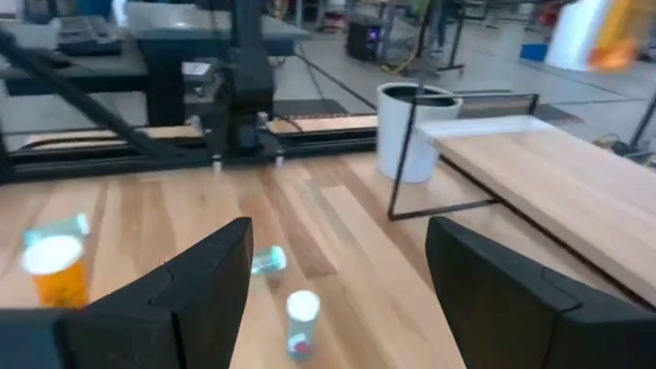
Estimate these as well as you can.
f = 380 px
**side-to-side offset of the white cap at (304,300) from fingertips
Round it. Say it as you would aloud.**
One centimetre to the left.

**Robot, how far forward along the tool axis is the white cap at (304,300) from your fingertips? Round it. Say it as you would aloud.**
Seventeen centimetres.

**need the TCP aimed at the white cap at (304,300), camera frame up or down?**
Down.

